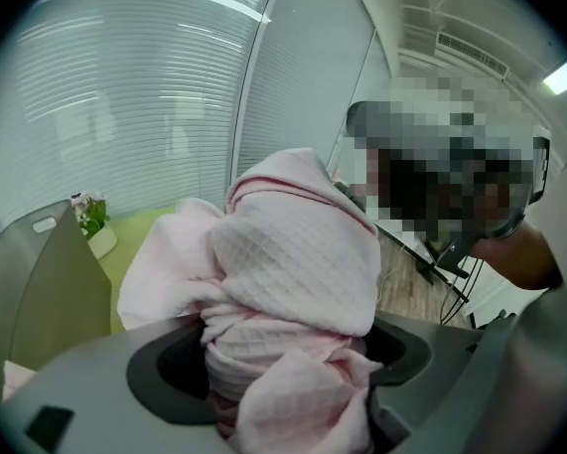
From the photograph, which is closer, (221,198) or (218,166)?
(218,166)

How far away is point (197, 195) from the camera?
0.681 meters

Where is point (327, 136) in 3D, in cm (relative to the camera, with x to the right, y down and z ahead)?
(37.4, -78.9, 118.2)

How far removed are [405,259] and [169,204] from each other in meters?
2.887

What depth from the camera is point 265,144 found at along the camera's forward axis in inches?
31.62

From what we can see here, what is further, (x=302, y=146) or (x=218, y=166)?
(x=302, y=146)

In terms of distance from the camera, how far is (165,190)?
1.794ft

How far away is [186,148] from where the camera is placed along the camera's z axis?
52.6 centimetres

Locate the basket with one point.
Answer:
(37, 281)

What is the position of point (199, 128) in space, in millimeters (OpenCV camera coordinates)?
(-344, -409, 517)

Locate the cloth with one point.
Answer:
(295, 281)

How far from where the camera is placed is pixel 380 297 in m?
1.243

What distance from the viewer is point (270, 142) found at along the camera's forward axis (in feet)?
2.691

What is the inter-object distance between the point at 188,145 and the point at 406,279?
2.476 m

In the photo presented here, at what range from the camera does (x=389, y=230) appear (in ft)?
8.000

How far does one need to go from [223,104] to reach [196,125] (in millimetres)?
150

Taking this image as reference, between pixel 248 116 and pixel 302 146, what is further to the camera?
pixel 302 146

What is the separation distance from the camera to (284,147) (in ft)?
3.021

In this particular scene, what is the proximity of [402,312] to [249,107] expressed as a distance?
2025 mm
